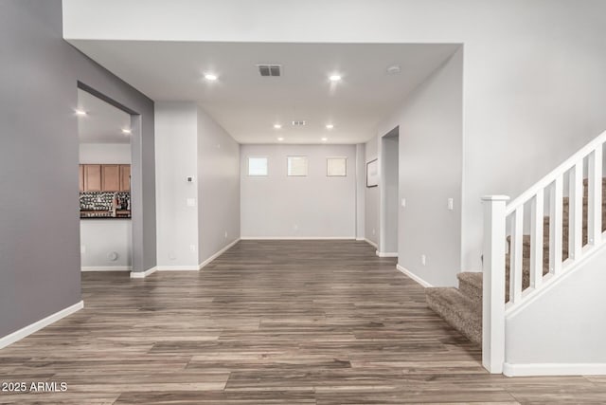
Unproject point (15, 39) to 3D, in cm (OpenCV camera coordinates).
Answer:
(-236, -134, 245)

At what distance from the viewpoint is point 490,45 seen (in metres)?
3.00

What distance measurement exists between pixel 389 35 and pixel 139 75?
3012mm

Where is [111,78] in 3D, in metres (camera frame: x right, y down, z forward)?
(-2.38, -1.54, 3.70)

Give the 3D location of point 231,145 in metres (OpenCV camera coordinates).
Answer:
(-1.77, -1.41, 7.39)

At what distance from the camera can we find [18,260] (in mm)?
2438

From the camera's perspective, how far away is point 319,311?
303cm

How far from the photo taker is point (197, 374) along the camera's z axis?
1928mm

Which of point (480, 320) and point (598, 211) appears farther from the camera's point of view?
point (480, 320)

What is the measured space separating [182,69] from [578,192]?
3.91 meters

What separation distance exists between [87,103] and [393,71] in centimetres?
479

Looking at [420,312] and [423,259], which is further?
[423,259]

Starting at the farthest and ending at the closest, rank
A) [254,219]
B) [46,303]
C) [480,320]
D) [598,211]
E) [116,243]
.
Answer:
[254,219]
[116,243]
[46,303]
[480,320]
[598,211]

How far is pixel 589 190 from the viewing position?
1973 mm

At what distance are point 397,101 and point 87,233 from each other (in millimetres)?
5304

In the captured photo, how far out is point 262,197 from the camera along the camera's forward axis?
862 centimetres

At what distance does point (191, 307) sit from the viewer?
3156mm

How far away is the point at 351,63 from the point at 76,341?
3711 millimetres

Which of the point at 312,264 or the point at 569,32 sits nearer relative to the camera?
the point at 569,32

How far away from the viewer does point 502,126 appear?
2994 millimetres

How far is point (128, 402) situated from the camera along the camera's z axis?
1.66 metres

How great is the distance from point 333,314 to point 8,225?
2850 mm

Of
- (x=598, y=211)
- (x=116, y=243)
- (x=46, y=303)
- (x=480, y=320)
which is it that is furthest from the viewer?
(x=116, y=243)
